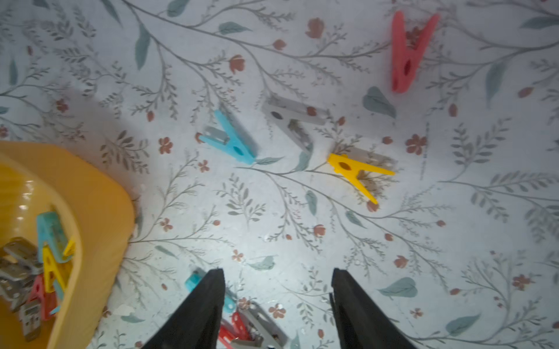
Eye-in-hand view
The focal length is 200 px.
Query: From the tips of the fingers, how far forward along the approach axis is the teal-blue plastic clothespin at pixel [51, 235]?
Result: 4.0 inches
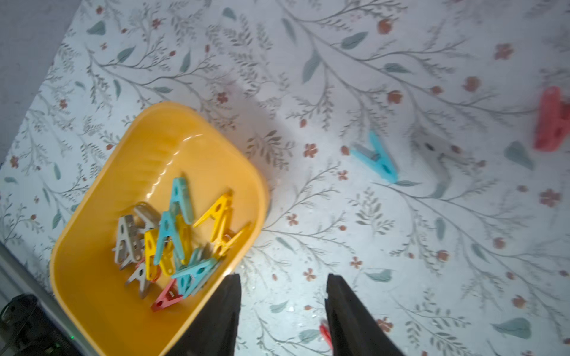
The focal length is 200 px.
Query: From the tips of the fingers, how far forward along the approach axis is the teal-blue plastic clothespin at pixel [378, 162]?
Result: 5.2 inches
